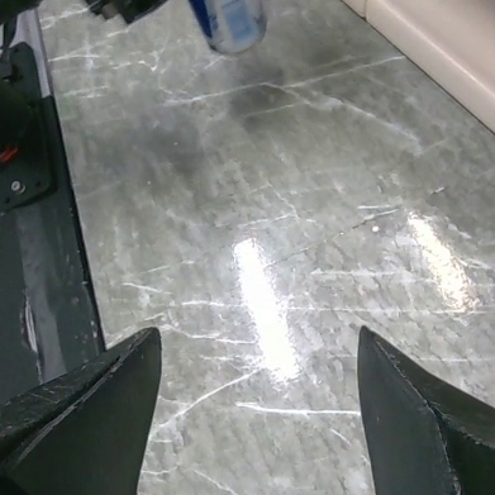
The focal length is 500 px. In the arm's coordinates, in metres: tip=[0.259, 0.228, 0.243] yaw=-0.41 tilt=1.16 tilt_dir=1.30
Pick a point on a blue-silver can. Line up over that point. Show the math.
Blue-silver can: pixel (227, 4)
Spot straight below the gripper: (368, 384)
Offset right in the picture ≈ -0.072 m
Offset up in the picture ≈ 0.258 m
Picture right, in the arm's axes = (cos(yaw), sin(yaw)) = (cos(-0.41), sin(-0.41)) = (0.917, -0.399)
Picture up, in the arm's axes = (-sin(yaw), cos(yaw)) = (0.399, 0.917)
Move = offset right × picture right + offset up × picture up = -0.072 × (0.917, -0.399) + 0.258 × (0.399, 0.917) = (0.037, 0.265) m
New position = tip + move = (0.259, 0.228) + (0.037, 0.265) = (0.296, 0.493) m
Length of the move = √(0.037² + 0.265²) = 0.268 m
Lined up to begin with (within 0.02 m)? 0.268 ≥ 0.02, so no
